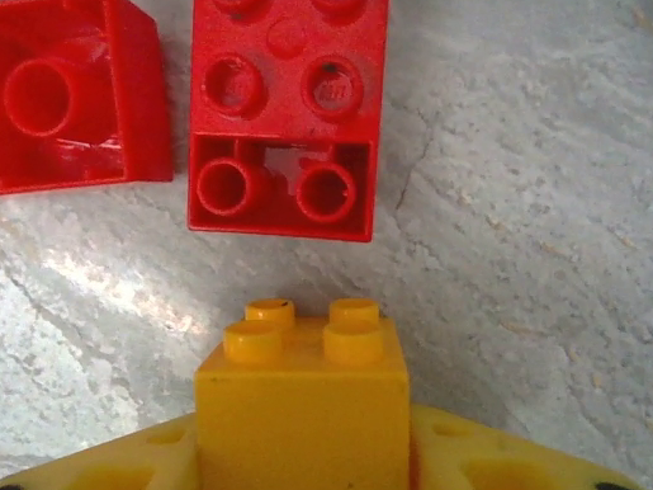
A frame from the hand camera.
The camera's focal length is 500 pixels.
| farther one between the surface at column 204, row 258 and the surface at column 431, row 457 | the surface at column 204, row 258 |
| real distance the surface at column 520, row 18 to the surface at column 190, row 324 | 8.9 cm |
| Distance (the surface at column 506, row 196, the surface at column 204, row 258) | 6.2 cm |
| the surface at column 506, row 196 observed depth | 9.7 cm |
